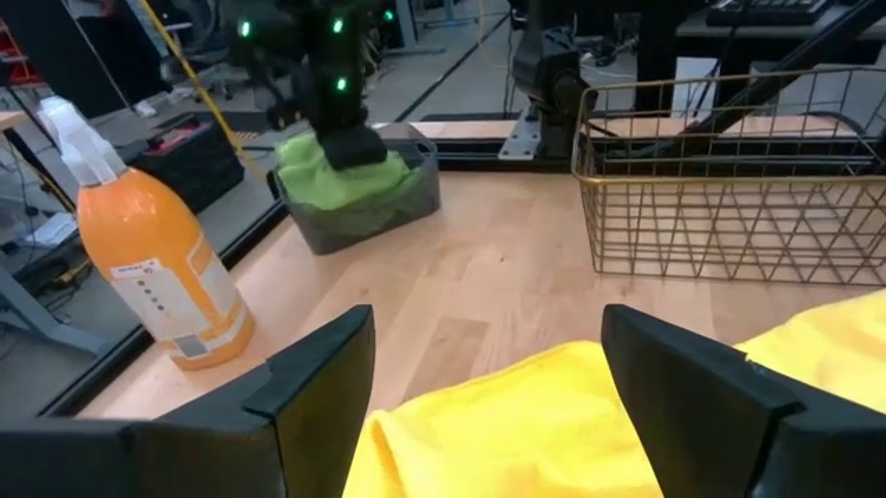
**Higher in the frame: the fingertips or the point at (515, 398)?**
the fingertips

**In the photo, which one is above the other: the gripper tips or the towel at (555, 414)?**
the gripper tips

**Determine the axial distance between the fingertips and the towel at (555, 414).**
17 cm

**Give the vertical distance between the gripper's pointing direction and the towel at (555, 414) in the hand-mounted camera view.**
down 16 cm

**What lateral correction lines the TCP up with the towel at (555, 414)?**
right 7 cm

